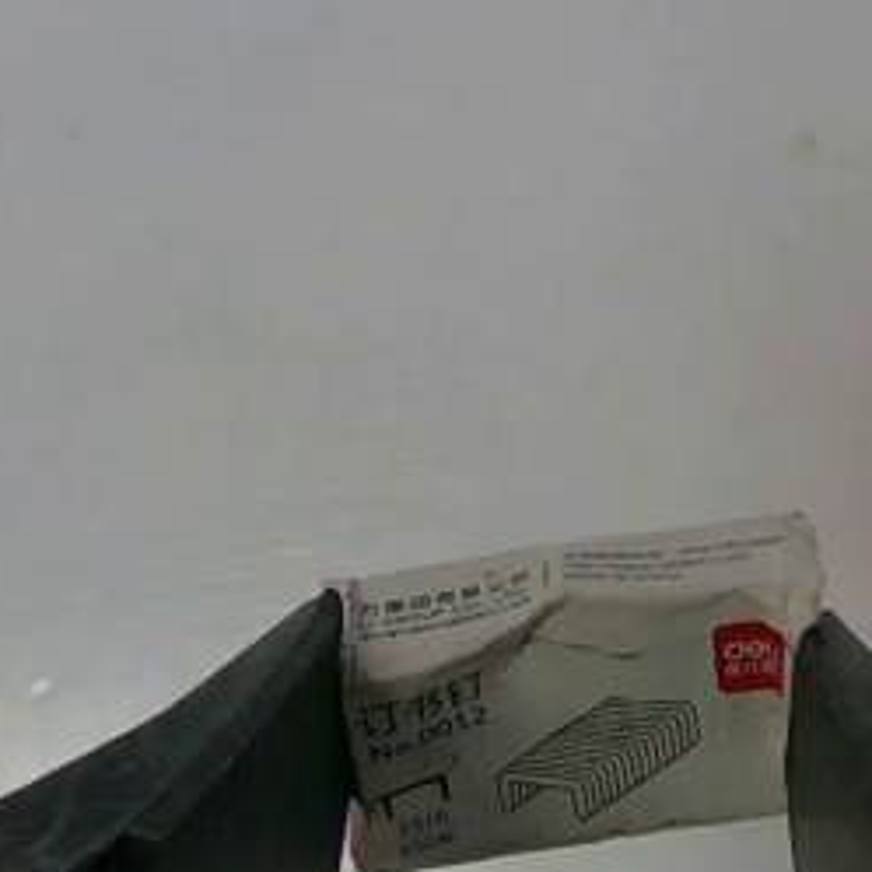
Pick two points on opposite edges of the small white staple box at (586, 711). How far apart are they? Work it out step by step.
Real span ≈ 3.1 cm
Endpoints: (561, 543), (605, 838)
Span in the image = √((605 - 561)² + (838 - 543)²) = 298 px
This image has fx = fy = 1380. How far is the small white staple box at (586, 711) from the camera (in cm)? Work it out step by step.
Depth = focal length × real span / span in the image = 1380 × 3.1 / 298 = 14.4 cm
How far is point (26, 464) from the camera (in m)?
0.34
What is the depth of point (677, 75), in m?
0.36
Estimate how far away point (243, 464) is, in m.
0.34
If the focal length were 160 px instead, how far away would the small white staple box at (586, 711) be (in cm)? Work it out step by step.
Depth = focal length × real span / span in the image = 160 × 3.1 / 298 = 1.7 cm
